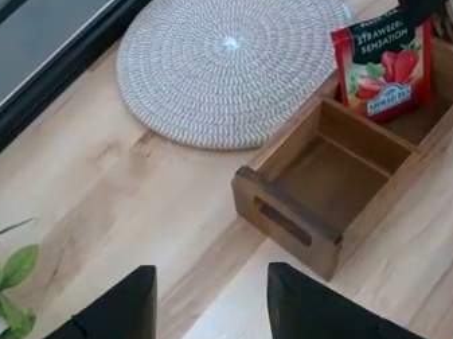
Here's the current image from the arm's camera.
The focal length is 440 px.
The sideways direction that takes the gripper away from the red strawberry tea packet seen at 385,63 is left.
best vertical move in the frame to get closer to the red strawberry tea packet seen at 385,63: up
